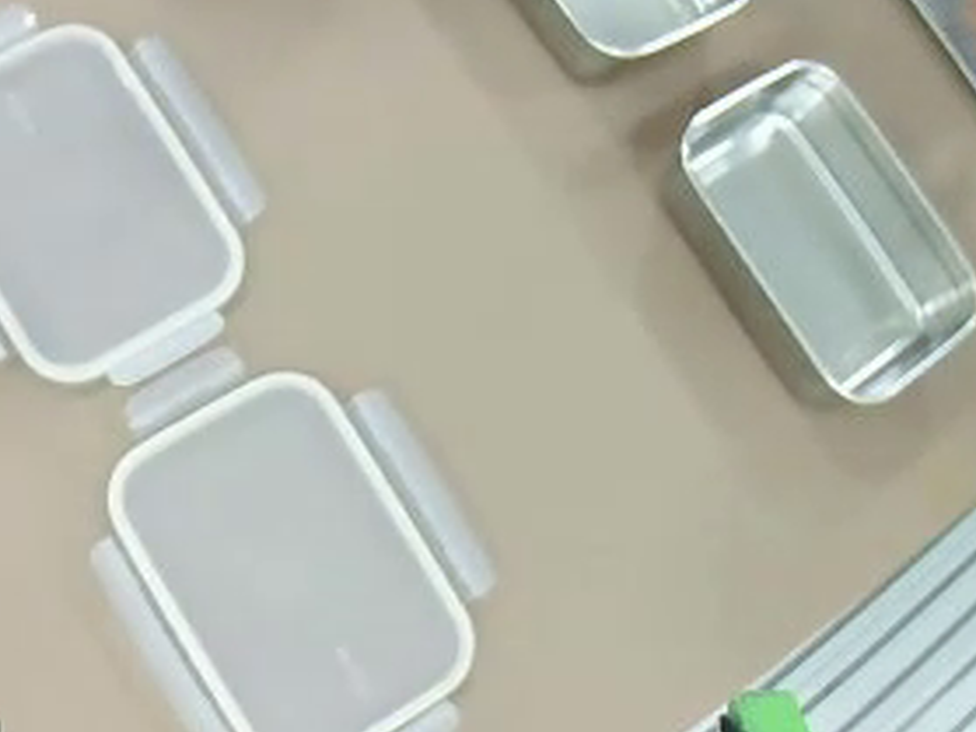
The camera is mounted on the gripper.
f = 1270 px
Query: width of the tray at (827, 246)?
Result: ~7.5 in.
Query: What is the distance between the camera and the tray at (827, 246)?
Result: ~28.4 in.
